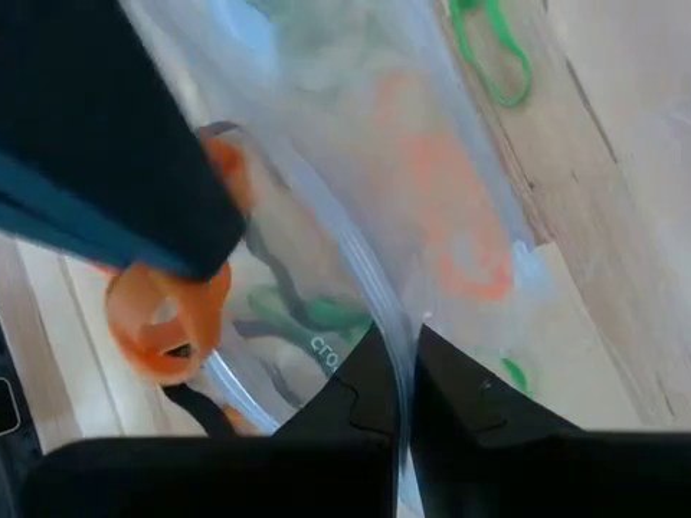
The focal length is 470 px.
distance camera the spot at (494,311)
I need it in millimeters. 227 mm
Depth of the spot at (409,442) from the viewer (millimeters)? 90 mm
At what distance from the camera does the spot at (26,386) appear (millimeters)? 378 mm
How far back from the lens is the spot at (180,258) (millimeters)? 68 mm
